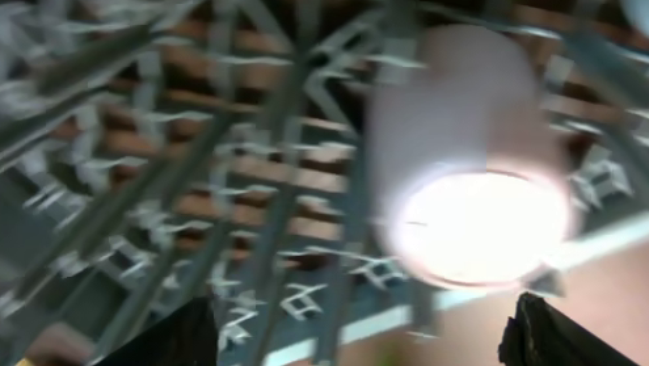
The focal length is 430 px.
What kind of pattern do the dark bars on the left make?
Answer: They run in roughly parallel diagonal rows with small lattice-like crosspieces between them.
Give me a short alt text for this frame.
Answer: Blurry wrist-cam view of a cup in a rack
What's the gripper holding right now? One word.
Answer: Nothing
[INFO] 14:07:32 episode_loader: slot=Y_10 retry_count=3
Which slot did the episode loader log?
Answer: The episode loader logged slot Y_10.
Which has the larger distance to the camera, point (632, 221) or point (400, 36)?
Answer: point (632, 221)
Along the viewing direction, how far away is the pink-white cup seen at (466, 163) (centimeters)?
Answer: 11.3
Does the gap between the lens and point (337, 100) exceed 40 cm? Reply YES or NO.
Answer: NO
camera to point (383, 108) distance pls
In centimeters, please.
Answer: 15.1
